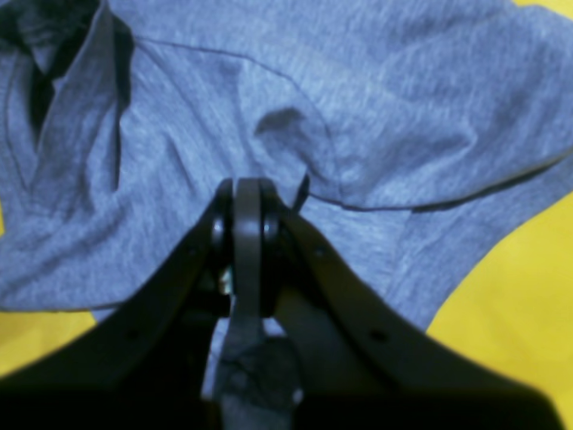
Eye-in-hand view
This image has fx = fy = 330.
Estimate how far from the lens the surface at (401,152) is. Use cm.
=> The camera is 14.7 centimetres from the surface at (401,152).
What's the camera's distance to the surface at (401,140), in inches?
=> It's about 5.7 inches away.
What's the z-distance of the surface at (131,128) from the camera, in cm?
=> I'd estimate 15.7 centimetres.
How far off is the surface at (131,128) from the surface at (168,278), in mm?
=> roughly 115 millimetres
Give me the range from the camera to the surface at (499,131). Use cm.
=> 14.6 centimetres.
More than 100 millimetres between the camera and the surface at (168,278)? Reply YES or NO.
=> NO.
